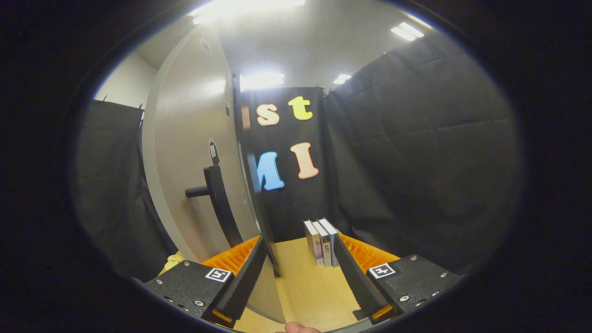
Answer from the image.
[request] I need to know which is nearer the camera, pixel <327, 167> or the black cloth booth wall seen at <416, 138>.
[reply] the black cloth booth wall seen at <416, 138>
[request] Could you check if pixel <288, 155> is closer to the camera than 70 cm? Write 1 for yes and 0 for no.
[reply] 0
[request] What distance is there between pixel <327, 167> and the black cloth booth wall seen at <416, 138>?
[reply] approximately 72.2 cm
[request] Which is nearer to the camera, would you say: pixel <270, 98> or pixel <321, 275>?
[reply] pixel <321, 275>
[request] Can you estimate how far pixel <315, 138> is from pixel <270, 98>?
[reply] approximately 56.2 cm
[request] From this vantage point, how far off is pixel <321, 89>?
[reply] approximately 123.7 cm
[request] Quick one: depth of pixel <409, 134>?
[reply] approximately 57.8 cm
